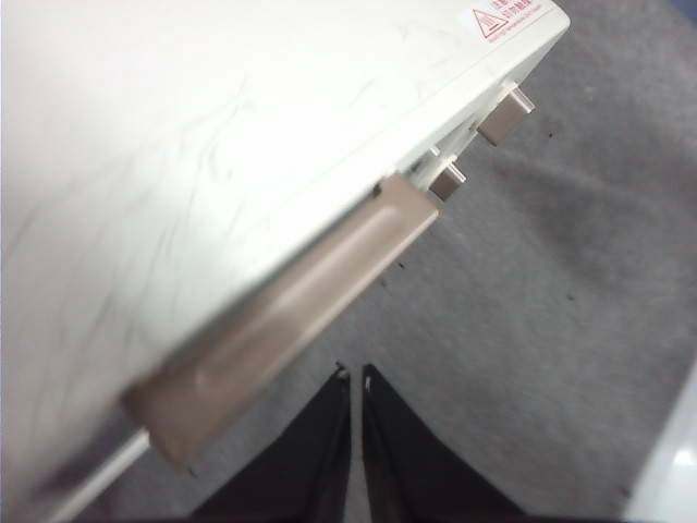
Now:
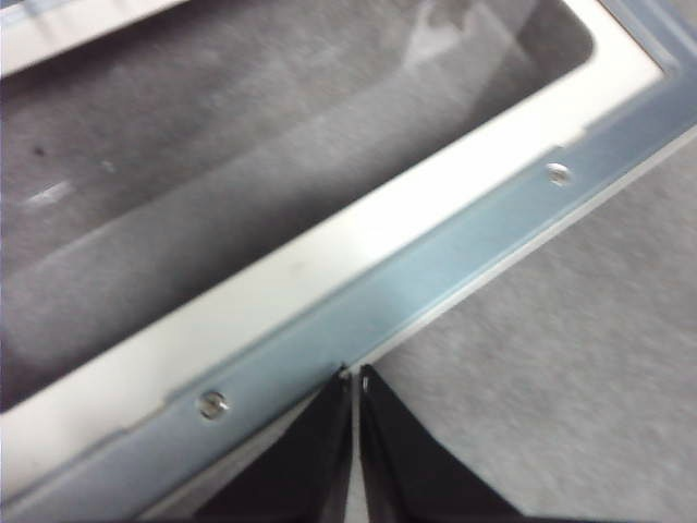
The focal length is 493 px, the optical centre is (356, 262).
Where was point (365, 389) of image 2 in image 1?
on the gripper
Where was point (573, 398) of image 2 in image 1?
out of view
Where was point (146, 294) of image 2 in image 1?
out of view
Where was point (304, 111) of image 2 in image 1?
hidden
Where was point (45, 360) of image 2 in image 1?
out of view
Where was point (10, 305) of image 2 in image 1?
out of view
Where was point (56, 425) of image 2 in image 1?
out of view
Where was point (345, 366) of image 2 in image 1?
on the gripper
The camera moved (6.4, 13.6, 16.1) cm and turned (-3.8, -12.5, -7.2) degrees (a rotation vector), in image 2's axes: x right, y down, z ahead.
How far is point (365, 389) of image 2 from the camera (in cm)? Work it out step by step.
Match in image 1: it moves with the camera, so can't triangulate
Estimated depth ~ 10.5 cm
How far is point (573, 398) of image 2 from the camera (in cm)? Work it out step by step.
Match in image 1: out of view, so can't triangulate
Estimated depth ~ 18.1 cm
